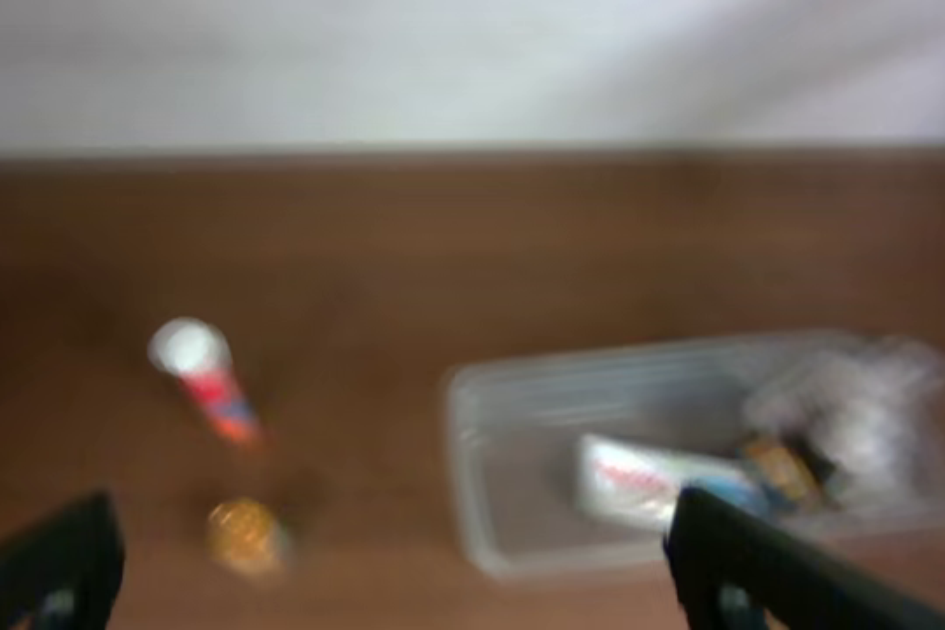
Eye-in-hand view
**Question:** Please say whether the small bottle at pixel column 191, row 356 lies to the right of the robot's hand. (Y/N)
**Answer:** N

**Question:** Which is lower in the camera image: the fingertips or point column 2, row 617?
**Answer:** point column 2, row 617

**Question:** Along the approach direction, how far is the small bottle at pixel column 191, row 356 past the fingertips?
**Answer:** about 233 millimeters

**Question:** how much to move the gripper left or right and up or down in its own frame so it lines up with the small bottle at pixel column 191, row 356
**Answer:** 130 millimeters to the left, 104 millimeters down

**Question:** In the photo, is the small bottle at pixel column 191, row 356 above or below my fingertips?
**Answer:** above

